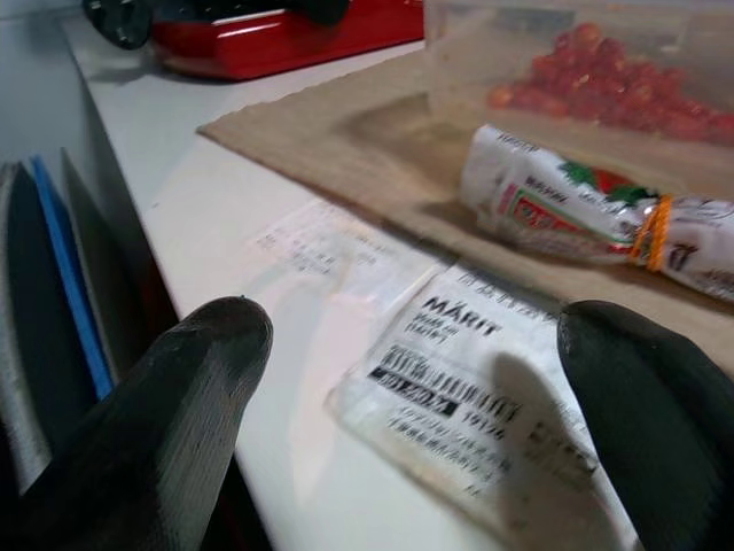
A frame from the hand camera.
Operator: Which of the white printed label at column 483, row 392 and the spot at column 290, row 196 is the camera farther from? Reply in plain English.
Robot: That would be the spot at column 290, row 196.
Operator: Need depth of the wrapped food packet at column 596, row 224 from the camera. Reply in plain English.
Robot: It's 0.137 m away.
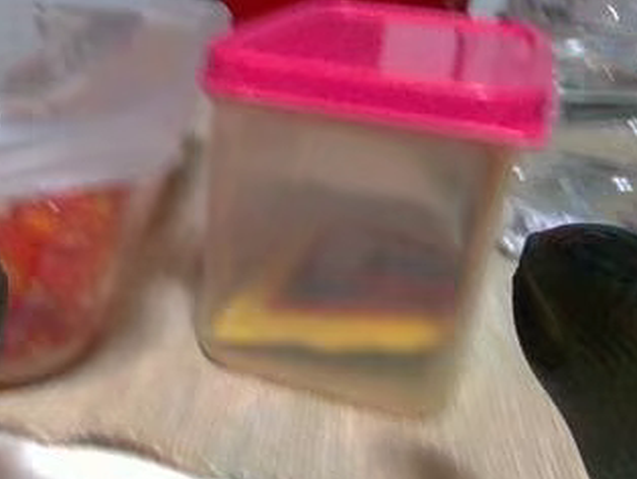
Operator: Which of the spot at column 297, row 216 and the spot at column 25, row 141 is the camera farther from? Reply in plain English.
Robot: That would be the spot at column 297, row 216.
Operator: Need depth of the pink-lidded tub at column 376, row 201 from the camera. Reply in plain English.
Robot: It's 0.154 m away.
